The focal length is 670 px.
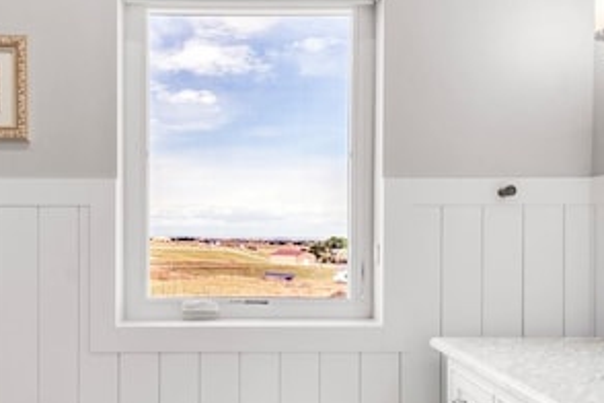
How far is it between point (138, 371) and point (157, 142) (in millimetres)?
762

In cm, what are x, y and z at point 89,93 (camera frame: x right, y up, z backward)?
(-68, 34, -213)

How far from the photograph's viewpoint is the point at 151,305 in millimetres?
2213

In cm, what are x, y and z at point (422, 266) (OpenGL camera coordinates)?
(38, -21, -222)

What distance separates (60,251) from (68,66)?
1.93 feet

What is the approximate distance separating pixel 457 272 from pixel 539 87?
0.65 meters

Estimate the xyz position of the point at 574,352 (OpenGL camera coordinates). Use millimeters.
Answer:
(745, -423, -1923)

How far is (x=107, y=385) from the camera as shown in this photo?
207cm

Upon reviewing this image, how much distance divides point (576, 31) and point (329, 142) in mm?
849

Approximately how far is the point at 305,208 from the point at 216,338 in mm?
535

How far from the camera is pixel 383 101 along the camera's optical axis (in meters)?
2.24

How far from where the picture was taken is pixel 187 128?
2281 millimetres

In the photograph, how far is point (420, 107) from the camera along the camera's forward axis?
2250 mm

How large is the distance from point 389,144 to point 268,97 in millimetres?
436

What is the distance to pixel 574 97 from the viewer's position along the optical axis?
231 centimetres

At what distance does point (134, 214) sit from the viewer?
2218 mm

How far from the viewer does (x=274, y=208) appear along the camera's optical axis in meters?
2.30

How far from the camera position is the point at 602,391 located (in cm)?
157
